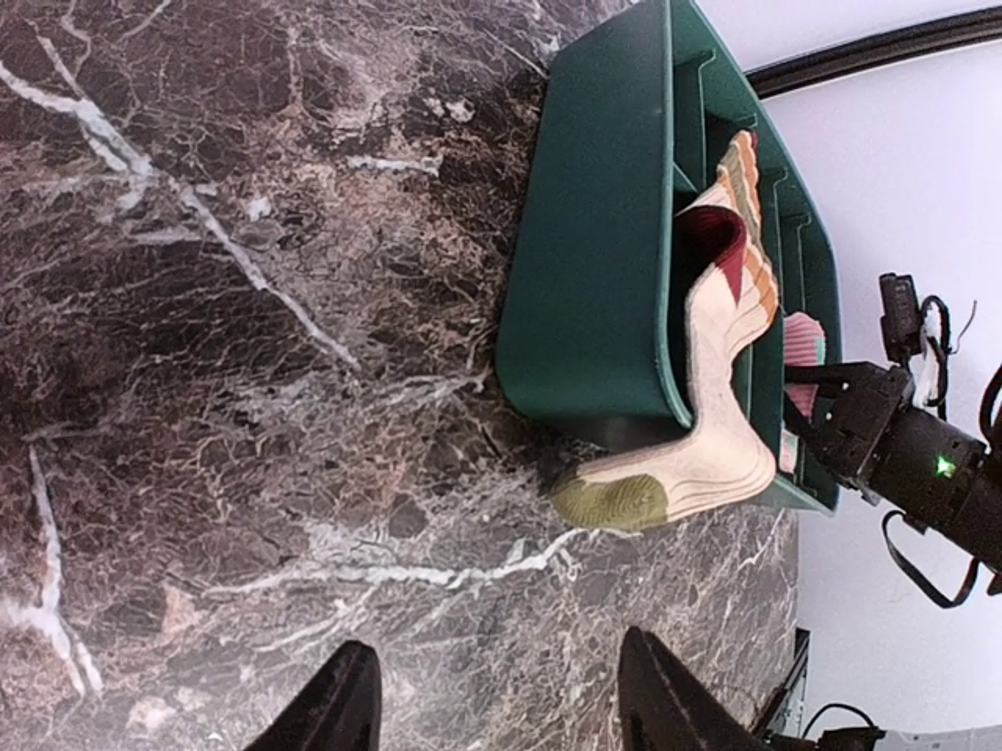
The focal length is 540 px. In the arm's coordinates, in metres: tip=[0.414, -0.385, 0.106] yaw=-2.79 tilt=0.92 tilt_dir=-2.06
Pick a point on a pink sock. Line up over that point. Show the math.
Pink sock: at (802, 348)
Spot straight below the gripper: (296, 574)
Gap right in the image: about 0.294 m
Gap up in the image: about 0.099 m
Image right, in the arm's axes = (cos(yaw), sin(yaw)) = (cos(-2.79), sin(-2.79)) = (-0.939, -0.344)
Image up, in the arm's axes = (-sin(yaw), cos(yaw)) = (0.344, -0.939)
Move = gap right * image right + gap up * image up = 0.294 * (-0.939, -0.344) + 0.099 * (0.344, -0.939) = (-0.242, -0.194) m
Target = tip + move = (0.414, -0.385) + (-0.242, -0.194) = (0.172, -0.579) m
Distance to move = sqrt((-0.242)^2 + (-0.194)^2) = 0.310 m
Already lined up (within 0.02 m)? 0.310 >= 0.02, so no
